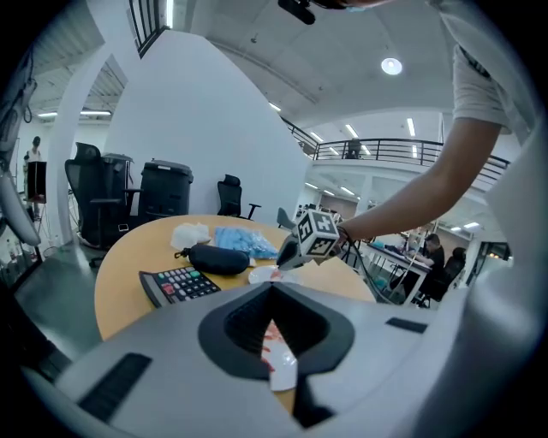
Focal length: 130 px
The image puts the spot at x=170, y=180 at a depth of 1.10 metres.
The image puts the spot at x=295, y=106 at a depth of 3.60 metres.
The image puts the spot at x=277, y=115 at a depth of 2.24 metres.
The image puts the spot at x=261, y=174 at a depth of 2.45 metres.
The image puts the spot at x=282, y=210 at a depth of 2.10 metres.
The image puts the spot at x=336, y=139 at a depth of 4.12 metres.
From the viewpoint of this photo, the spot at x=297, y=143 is 2.79 metres away.
